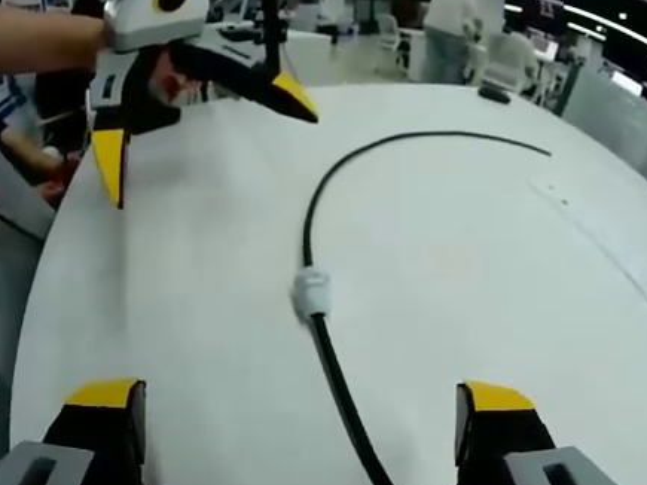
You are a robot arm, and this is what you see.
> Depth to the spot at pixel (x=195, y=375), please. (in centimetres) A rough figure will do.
16 cm
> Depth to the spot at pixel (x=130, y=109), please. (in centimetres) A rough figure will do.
18 cm
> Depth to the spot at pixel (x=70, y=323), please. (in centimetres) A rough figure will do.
17 cm
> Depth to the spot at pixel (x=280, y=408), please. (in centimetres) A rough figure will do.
15 cm
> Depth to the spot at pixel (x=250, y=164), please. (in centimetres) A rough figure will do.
34 cm
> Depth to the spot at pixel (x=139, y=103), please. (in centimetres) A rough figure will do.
19 cm
